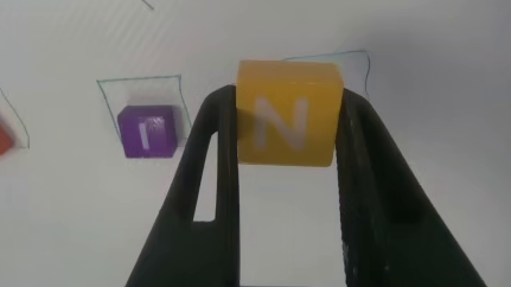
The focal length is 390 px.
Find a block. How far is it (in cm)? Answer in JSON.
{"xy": [287, 90], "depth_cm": 11.1}
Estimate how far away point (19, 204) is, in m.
0.277
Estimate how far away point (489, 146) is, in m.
0.232
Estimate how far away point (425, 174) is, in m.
0.243
